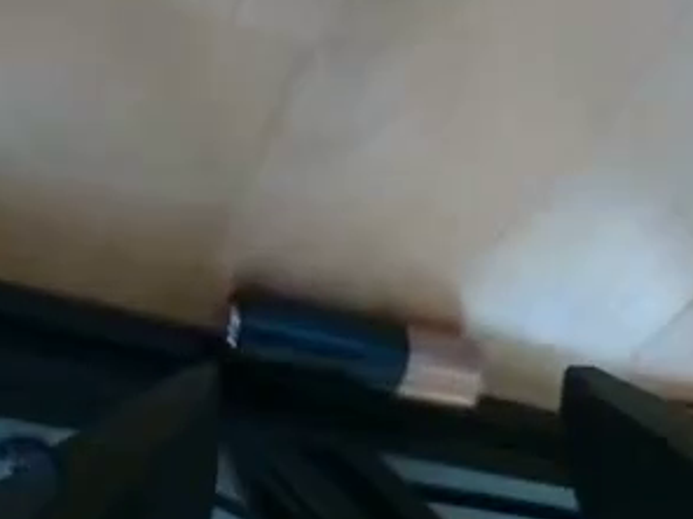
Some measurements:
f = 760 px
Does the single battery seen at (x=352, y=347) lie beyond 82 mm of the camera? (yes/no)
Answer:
Yes
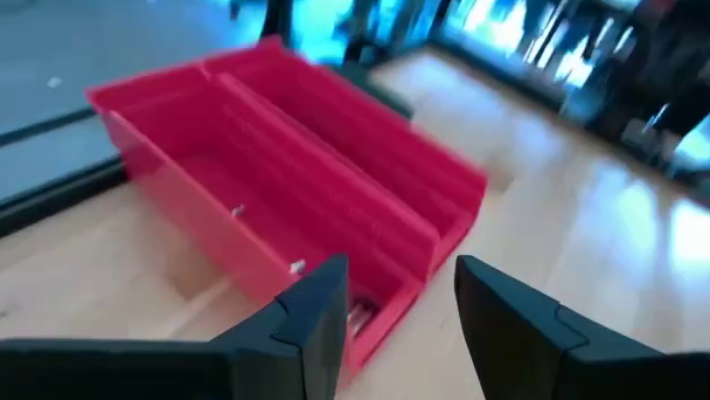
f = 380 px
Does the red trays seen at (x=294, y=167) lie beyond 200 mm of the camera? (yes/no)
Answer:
Yes
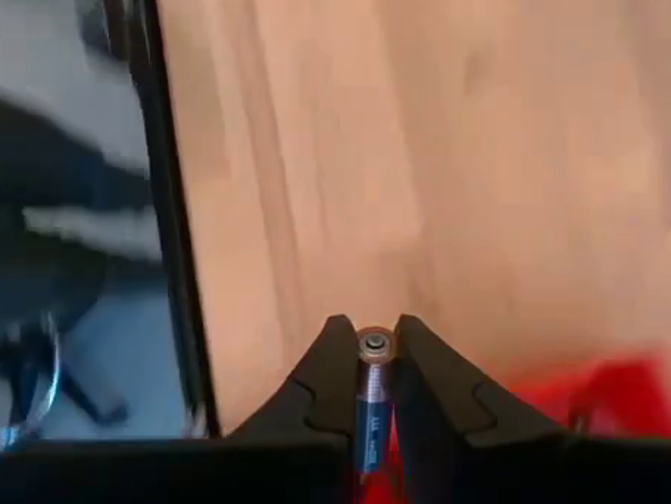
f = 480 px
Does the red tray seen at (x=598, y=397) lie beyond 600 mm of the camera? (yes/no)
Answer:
No
